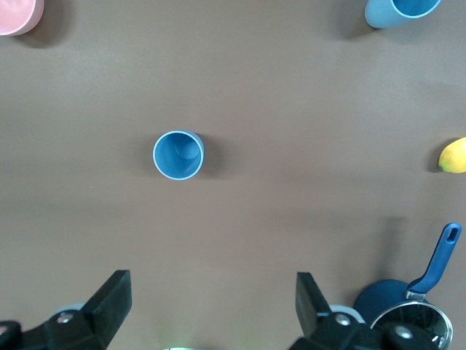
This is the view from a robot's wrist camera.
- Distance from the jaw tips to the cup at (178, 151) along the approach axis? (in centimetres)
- 39.0 cm
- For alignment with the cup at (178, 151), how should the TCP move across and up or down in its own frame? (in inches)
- Left 3.7 in / up 2.5 in
